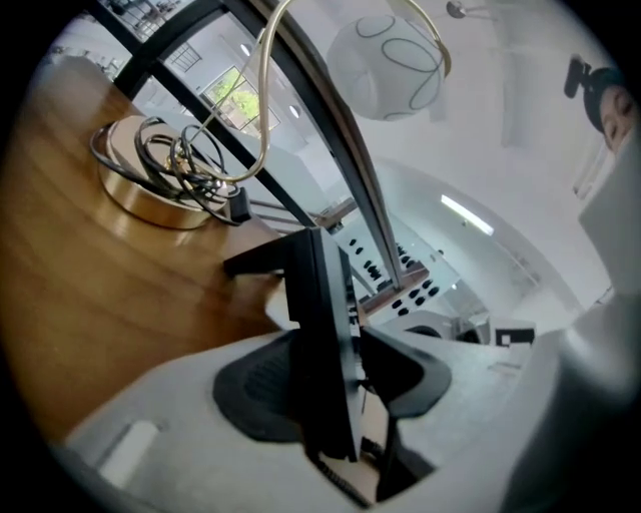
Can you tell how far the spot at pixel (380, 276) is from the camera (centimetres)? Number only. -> 346
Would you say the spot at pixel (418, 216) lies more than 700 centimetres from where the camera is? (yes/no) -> No.
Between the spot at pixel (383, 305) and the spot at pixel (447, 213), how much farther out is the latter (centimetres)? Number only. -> 161
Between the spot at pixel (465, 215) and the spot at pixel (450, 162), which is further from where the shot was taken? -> spot at pixel (465, 215)
